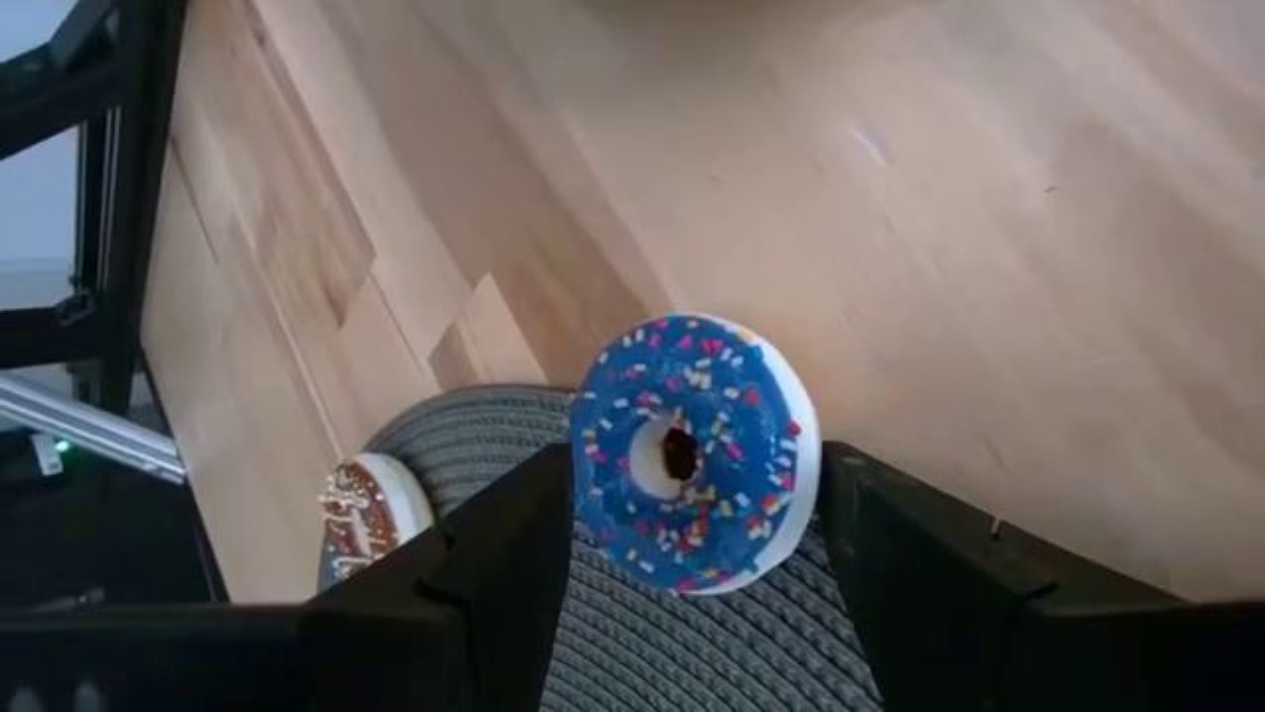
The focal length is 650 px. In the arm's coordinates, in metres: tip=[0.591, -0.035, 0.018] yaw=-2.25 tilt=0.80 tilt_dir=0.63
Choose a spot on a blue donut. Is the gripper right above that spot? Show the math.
Blue donut: at (690, 453)
Going straight down, the gripper lands at: (709, 470)
Gap right in the image ≈ -0.001 m
Gap up in the image ≈ 0.003 m
Image right, in the arm's axes = (cos(yaw), sin(yaw)) = (cos(-2.25), sin(-2.25)) = (-0.628, -0.778)
Image up, in the arm's axes = (-sin(yaw), cos(yaw)) = (0.778, -0.628)
Move = gap right · image right + gap up · image up = -0.001 · (-0.628, -0.778) + 0.003 · (0.778, -0.628) = (0.003, -0.001) m
New position = tip + move = (0.591, -0.035) + (0.003, -0.001) = (0.594, -0.036) m
Length of the move = √(0.003² + (-0.001)²) = 0.003 m
Lined up (within 0.02 m)? 0.003 < 0.02, so yes
